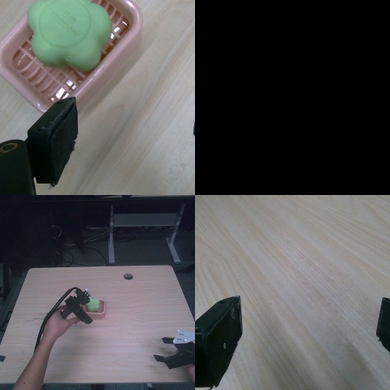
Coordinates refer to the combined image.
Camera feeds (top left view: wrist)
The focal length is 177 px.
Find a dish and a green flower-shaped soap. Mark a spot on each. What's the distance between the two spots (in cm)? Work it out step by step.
Dish: at (123, 45), depth ~ 14.8 cm
Green flower-shaped soap: at (69, 32), depth ~ 12.8 cm
Gap in the image plane ~ 4.0 cm
Depth gap = 14.8 - 12.8 = 2.0 cm
Straight-line distance = sqrt(gap in the image plane**2 + depth gap**2) = sqrt(4.0**2 + 2.0**2) = 4.5 cm
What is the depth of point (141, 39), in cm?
17.8
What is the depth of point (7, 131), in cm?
17.6
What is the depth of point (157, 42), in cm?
17.9
